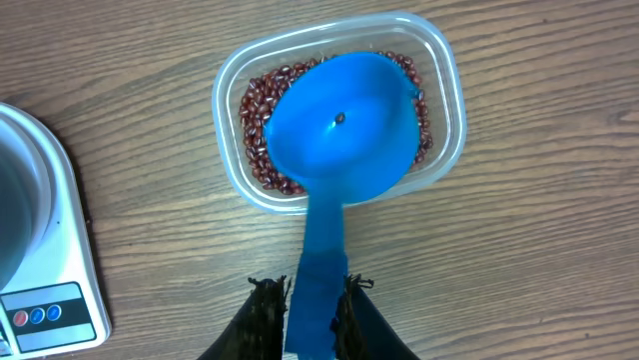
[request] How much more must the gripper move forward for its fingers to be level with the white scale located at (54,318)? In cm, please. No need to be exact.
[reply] Approximately 12 cm
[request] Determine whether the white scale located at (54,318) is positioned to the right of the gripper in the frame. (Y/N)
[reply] N
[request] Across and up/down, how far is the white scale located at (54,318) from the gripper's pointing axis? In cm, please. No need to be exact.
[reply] Left 22 cm, down 15 cm
